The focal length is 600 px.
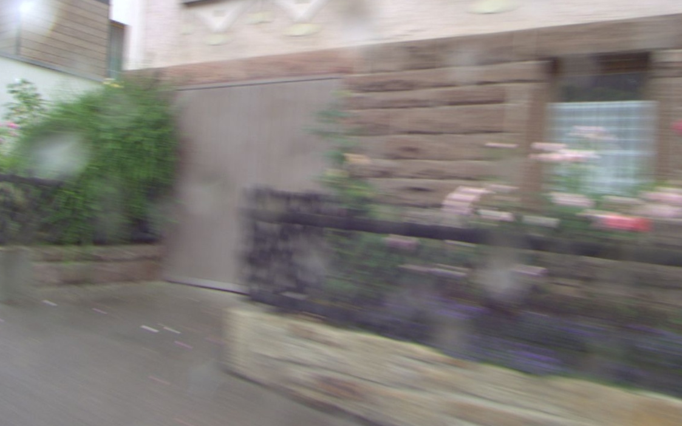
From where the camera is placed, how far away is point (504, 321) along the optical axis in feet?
13.0

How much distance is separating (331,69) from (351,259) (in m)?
2.23

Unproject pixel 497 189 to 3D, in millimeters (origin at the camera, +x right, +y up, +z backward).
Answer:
(1100, 158, -4222)

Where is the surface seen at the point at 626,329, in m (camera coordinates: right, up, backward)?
(1.64, -0.64, -3.45)

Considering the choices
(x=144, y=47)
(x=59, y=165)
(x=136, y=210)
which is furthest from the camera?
(x=144, y=47)

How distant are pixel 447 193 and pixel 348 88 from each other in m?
1.47

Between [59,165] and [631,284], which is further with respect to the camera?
[59,165]

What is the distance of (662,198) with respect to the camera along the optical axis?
373 centimetres

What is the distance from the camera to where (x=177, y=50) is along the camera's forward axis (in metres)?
7.37

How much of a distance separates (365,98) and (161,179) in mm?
2688

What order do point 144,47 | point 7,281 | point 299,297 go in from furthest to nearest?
point 144,47 > point 7,281 > point 299,297

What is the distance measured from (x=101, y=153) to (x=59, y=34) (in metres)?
7.47

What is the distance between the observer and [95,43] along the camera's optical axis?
13.2 meters

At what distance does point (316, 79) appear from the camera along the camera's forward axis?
6186mm

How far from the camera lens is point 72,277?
20.7ft

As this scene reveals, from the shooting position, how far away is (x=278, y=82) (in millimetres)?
6455

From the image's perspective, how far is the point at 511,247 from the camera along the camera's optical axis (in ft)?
11.3

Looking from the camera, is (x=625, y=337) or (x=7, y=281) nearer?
(x=625, y=337)

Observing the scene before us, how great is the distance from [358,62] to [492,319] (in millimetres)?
3055

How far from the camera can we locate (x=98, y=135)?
661cm

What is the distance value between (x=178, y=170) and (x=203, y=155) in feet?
1.33

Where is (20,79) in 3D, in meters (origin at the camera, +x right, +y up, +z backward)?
(-5.92, 2.37, -11.07)

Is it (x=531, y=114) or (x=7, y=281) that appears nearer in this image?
(x=531, y=114)
